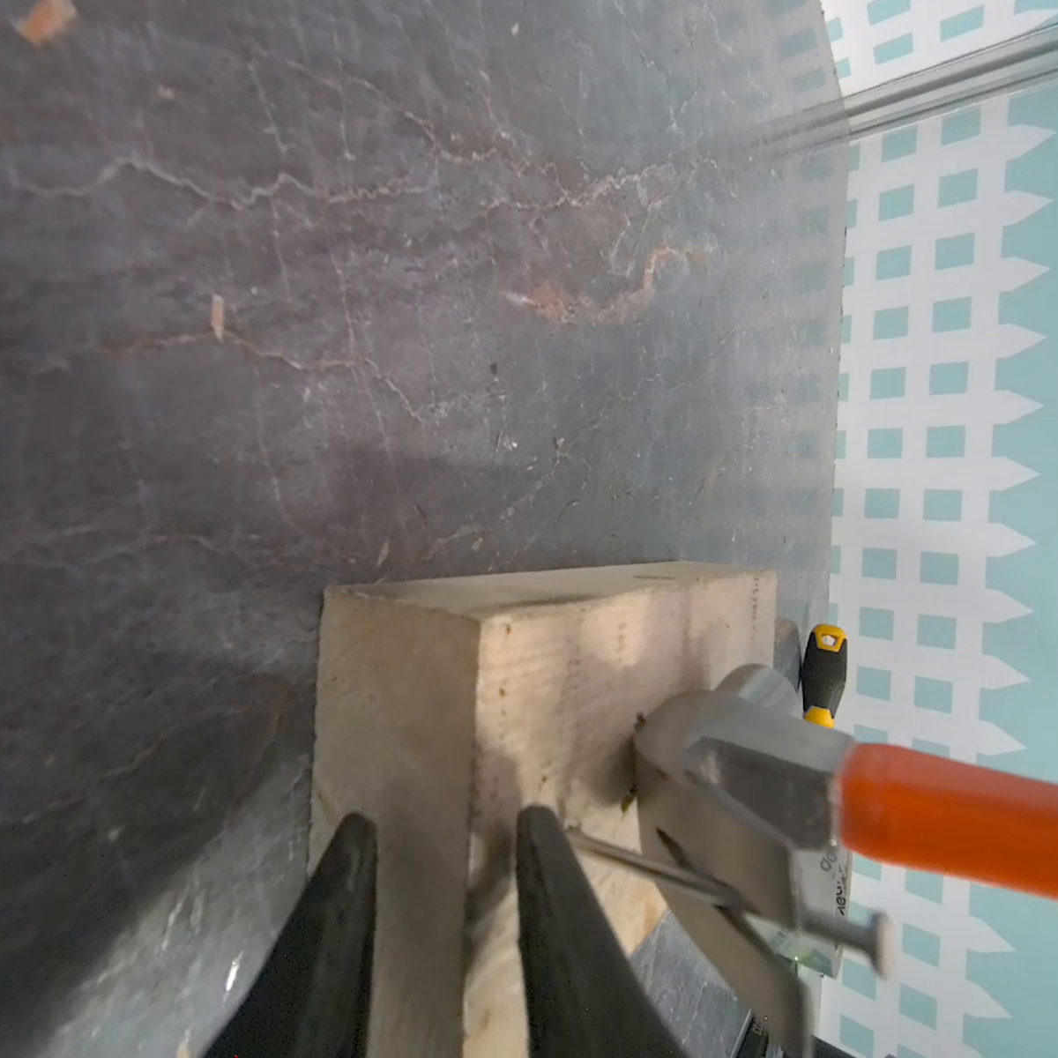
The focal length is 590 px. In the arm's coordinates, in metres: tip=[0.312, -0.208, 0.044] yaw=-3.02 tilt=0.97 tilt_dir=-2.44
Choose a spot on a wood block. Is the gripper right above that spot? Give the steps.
Wood block: at (561, 676)
Where the gripper would land: (443, 847)
Offset right in the image: about 0.023 m
Offset up in the image: about 0.022 m
Image right, in the arm's axes = (cos(yaw), sin(yaw)) = (cos(-3.02), sin(-3.02)) = (-0.993, -0.121)
Image up, in the arm's axes = (-sin(yaw), cos(yaw)) = (0.121, -0.993)
Move = offset right * image right + offset up * image up = 0.023 * (-0.993, -0.121) + 0.022 * (0.121, -0.993) = (-0.020, -0.025) m
Goal = tip + move = (0.312, -0.208) + (-0.020, -0.025) = (0.292, -0.233) m
Length of the move = sqrt((-0.020)^2 + (-0.025)^2) = 0.032 m
Lined up (within 0.02 m)? 0.032 >= 0.02, so no
